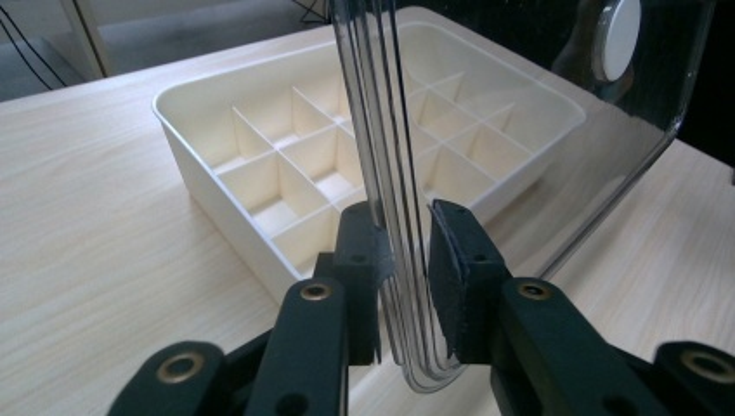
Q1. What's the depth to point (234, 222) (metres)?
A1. The depth is 0.219 metres.

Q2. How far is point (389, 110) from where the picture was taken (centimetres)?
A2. Point (389, 110) sits about 7.8 centimetres away.

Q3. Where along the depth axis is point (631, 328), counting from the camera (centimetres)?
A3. Close to 27.4 centimetres.

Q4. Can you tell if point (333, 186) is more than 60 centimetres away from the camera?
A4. No

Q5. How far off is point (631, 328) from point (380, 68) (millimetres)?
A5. Close to 300 millimetres.

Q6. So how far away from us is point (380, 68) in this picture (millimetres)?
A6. 74 millimetres.

